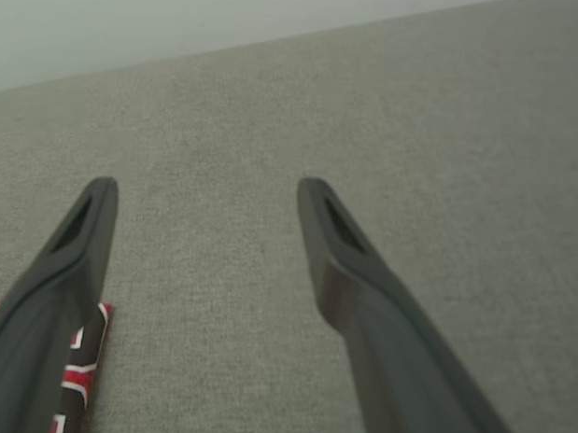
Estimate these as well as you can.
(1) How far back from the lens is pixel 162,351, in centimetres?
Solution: 24 centimetres
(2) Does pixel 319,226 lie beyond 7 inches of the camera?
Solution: Nope
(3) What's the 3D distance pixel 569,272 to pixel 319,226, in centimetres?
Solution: 21 centimetres
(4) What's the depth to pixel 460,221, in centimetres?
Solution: 28 centimetres
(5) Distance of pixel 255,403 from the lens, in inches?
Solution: 9 inches
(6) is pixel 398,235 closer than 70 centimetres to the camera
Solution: Yep
